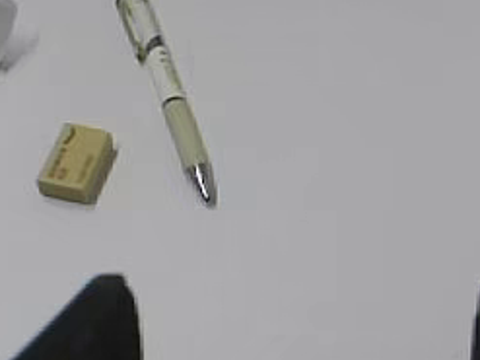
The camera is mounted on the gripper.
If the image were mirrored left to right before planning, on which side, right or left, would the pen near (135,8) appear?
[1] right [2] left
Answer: [1]
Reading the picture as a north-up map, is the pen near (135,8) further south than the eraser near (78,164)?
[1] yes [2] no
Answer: [2]
